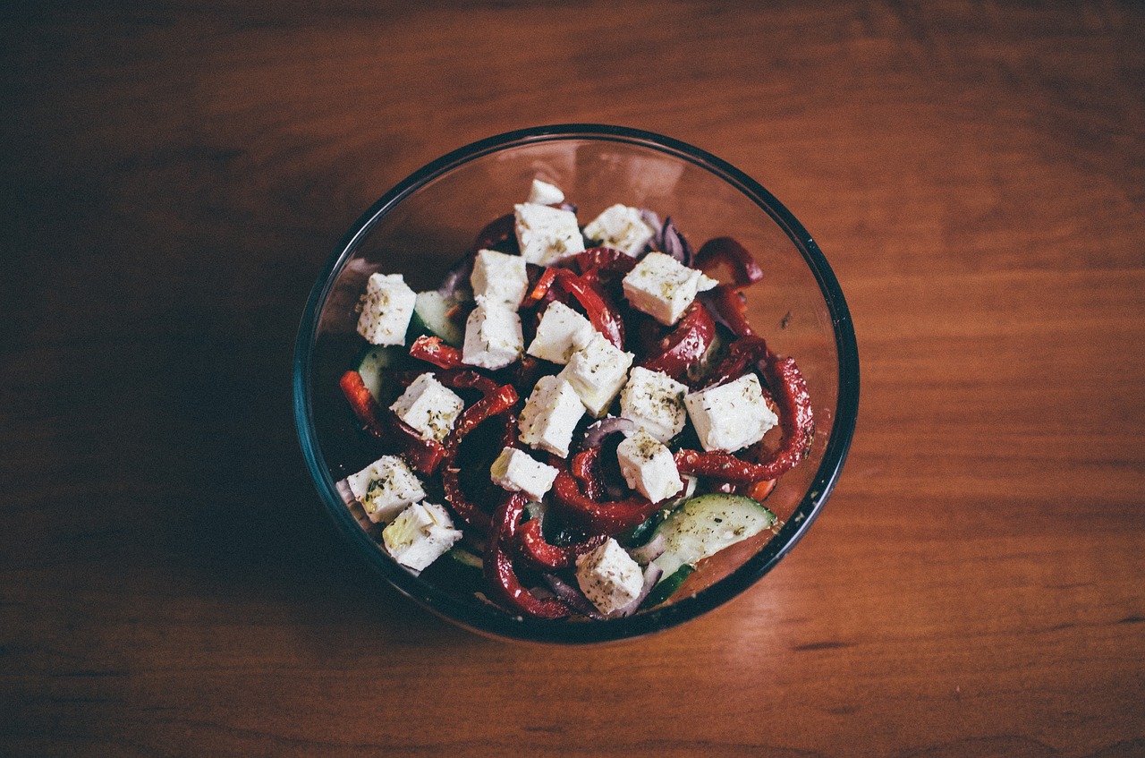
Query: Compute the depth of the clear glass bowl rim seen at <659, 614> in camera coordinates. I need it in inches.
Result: 11 inches
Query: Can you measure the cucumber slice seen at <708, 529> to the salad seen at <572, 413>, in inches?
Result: 2 inches
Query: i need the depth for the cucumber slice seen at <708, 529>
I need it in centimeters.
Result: 30 centimeters
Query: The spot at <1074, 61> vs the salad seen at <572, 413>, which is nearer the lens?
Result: The salad seen at <572, 413>
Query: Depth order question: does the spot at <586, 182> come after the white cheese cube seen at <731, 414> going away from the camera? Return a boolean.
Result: True
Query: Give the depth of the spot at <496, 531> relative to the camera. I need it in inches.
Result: 11 inches
